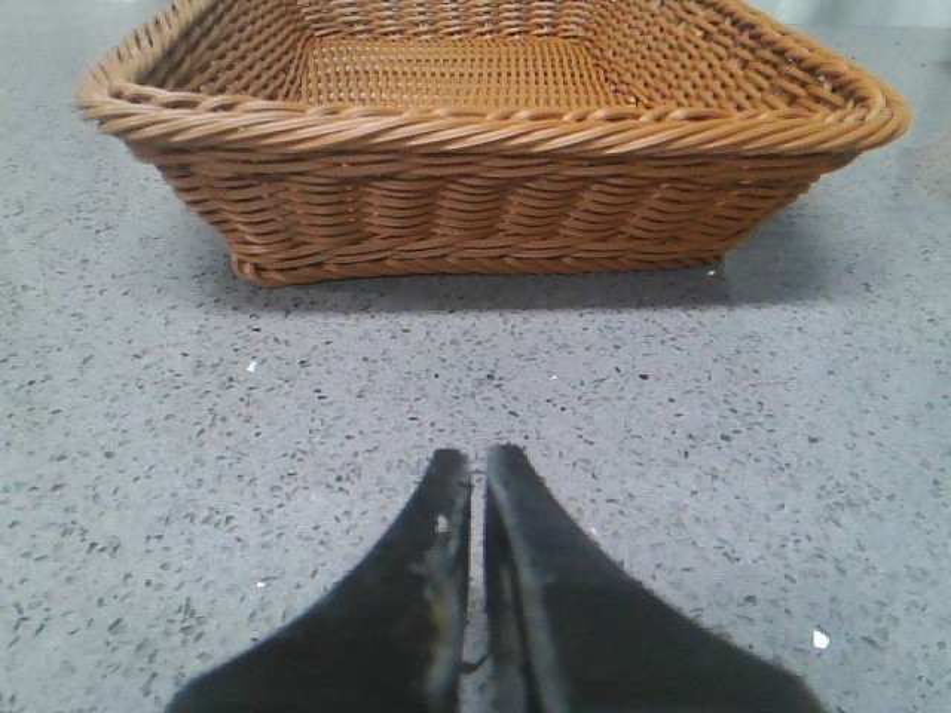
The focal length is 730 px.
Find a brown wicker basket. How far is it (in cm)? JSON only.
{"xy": [491, 140], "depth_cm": 19.1}
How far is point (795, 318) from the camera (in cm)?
24.0
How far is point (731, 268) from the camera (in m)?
0.265
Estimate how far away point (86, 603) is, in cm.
14.6
